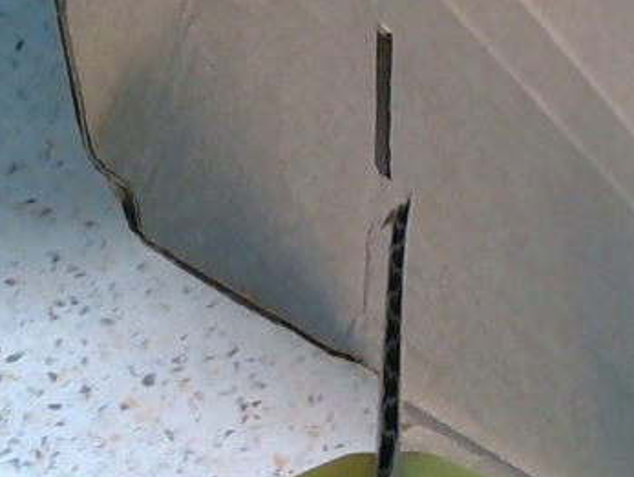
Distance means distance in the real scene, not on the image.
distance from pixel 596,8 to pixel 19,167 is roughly 11.0 in
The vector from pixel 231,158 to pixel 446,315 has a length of 3.3 in.
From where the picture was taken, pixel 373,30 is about 8.8 in away.
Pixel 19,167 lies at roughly 6.7 in from the camera.
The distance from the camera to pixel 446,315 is 8.6 in.
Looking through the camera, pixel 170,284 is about 7.4 in away.
